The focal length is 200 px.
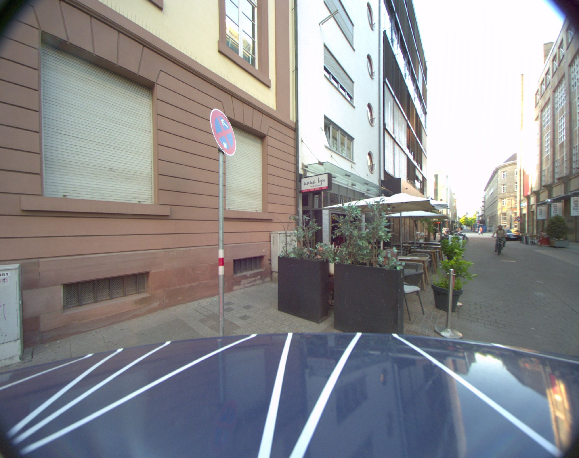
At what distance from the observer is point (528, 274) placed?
739cm

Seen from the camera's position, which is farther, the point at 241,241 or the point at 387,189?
the point at 387,189

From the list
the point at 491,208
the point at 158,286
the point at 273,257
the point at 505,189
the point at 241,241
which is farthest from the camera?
the point at 491,208

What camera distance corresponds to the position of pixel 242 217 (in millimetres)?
4984

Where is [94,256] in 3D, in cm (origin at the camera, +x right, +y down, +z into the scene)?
(-291, 37, 302)

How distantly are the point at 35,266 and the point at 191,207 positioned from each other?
2.15 meters

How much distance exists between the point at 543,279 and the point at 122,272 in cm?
1153

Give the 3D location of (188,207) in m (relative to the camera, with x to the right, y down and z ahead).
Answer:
(-2.04, -0.47, 4.06)

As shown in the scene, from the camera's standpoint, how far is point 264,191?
5.66m

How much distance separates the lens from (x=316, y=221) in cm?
940

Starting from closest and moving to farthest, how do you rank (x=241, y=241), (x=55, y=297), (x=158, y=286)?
(x=55, y=297) → (x=158, y=286) → (x=241, y=241)

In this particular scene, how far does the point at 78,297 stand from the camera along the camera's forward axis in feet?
10.0

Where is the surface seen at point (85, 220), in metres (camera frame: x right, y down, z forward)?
(-2.94, -0.15, 2.91)

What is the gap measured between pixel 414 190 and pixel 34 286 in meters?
26.0

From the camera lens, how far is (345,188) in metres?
9.38

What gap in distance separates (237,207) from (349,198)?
629 cm

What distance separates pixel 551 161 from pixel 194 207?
35.4m

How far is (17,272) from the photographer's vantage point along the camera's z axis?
2.51 meters

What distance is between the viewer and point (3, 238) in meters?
2.42

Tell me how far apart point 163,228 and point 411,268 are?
5.60m

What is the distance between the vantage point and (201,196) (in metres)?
4.23

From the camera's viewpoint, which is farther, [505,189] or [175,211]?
[505,189]
